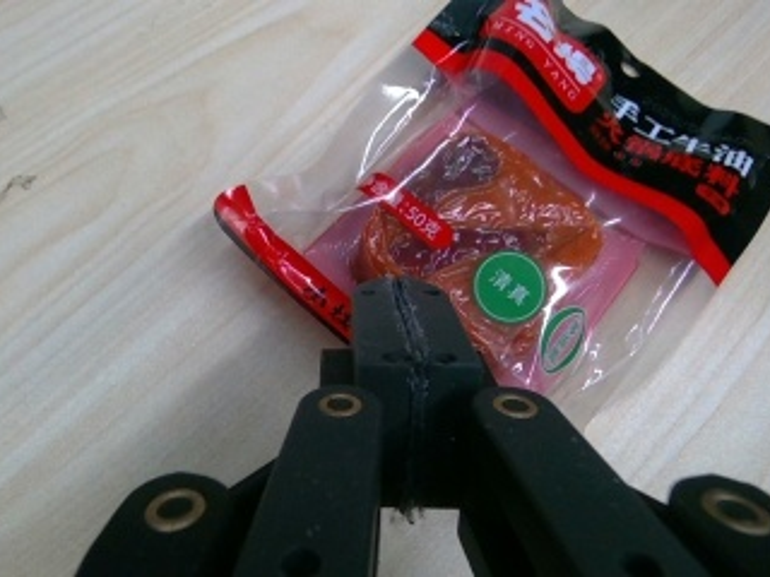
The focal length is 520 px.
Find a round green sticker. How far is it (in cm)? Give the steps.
Position in the image: (508, 284)
Opposite edges: (475, 287), (545, 287)
Size in the image = 545 - 475 = 70 px
Actual size ≈ 1.7 cm
Depth = focal length * actual size / size in the image = 520 * 1.7 / 70 = 12.6 cm
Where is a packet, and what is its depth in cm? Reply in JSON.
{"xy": [528, 179], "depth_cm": 14.5}
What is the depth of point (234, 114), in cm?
16.6
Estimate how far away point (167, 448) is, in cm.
13.2
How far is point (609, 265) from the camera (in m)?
0.15
